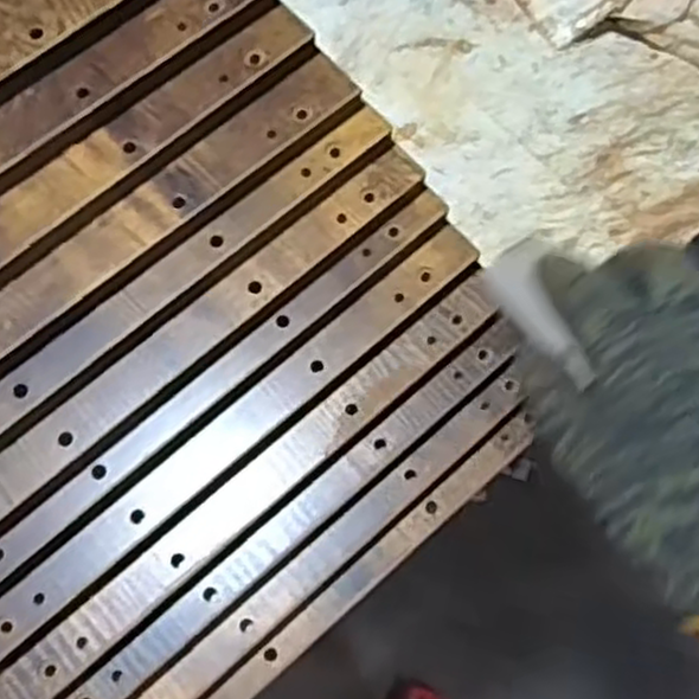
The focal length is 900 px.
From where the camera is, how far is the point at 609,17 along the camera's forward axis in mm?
500

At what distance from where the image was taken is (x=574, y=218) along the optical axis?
0.479 meters

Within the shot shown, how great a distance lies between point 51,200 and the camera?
0.343m

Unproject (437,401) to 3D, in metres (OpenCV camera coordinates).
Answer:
(0.040, 0.023, 0.410)

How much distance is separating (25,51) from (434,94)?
0.785 feet

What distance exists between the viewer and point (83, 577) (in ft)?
1.196

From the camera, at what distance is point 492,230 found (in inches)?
18.85

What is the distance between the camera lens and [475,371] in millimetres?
415

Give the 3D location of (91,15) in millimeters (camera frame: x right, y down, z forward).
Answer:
(-100, -130, 343)

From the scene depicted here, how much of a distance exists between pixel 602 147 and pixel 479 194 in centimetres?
7.5

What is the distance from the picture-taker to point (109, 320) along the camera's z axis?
0.355 m

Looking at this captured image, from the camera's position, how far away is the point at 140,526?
370 mm

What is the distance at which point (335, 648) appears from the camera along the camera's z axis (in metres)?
1.251

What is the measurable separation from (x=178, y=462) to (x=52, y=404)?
5.6 cm

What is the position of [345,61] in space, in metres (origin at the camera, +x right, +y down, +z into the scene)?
(-0.002, -0.165, 0.508)

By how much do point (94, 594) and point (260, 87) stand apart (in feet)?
0.710
